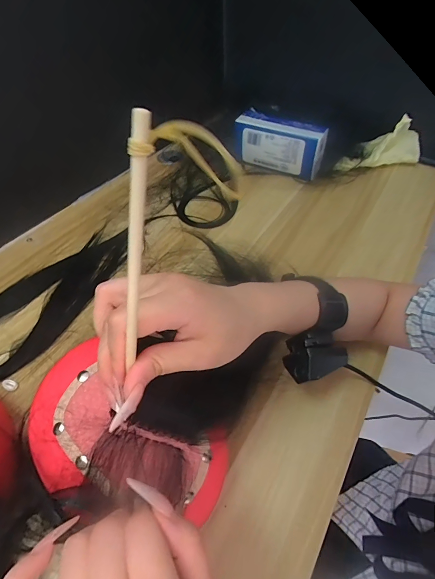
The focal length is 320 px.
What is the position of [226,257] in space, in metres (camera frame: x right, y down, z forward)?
(0.015, -0.052, 0.511)

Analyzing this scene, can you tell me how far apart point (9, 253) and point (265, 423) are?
1.561 ft

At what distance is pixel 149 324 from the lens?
0.609ft

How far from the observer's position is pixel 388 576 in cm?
27.2

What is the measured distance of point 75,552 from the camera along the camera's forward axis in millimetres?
155

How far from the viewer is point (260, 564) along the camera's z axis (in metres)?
0.281

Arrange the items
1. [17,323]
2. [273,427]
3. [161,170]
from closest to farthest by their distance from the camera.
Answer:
[273,427] < [17,323] < [161,170]

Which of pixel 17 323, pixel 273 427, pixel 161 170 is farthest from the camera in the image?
pixel 161 170

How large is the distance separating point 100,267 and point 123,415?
0.369m

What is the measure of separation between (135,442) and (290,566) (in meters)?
0.185

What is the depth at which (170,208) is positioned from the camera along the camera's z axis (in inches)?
23.37

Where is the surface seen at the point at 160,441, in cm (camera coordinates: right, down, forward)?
(-4.3, 11.4, 24.0)

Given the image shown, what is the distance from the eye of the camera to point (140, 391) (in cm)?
18.5

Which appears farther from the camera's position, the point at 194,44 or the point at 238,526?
the point at 194,44

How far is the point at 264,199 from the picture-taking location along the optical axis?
24.44 inches

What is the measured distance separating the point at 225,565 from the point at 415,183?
68.9 centimetres

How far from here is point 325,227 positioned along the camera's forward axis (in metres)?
0.571

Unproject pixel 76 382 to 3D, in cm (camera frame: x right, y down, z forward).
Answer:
(-11.4, 7.5, 25.9)

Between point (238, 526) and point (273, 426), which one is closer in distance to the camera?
point (238, 526)

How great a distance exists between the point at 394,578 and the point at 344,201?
0.534 meters

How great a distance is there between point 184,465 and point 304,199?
51.2cm

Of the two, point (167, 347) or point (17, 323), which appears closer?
point (167, 347)

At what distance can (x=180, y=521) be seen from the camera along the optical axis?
0.172m
